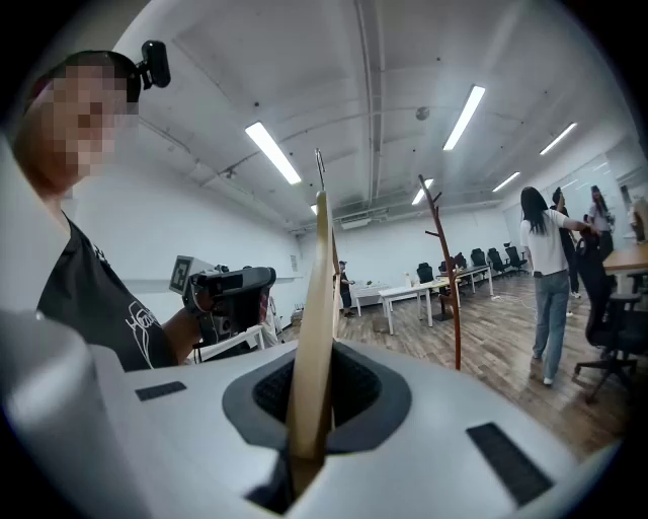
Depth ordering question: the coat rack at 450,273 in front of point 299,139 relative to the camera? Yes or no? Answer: yes
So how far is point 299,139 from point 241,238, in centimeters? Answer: 209.0cm
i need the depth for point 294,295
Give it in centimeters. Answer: 467.2cm
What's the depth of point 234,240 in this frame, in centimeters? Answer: 262.4cm
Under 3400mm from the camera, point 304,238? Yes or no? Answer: no
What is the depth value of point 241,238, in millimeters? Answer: 2819mm
